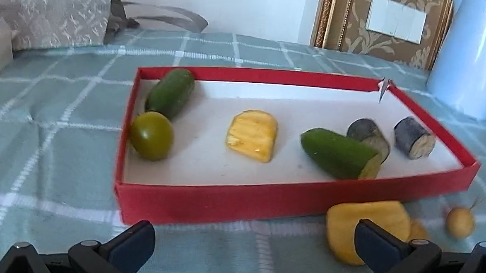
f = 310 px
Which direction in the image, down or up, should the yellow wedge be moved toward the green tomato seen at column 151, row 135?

up

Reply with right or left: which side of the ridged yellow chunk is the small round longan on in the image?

right

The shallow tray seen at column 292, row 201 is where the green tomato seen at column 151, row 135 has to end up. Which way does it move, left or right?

right

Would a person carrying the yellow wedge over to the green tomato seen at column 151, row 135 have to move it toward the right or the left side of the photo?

left

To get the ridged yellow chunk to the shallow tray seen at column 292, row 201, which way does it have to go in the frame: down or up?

down

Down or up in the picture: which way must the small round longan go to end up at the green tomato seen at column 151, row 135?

up

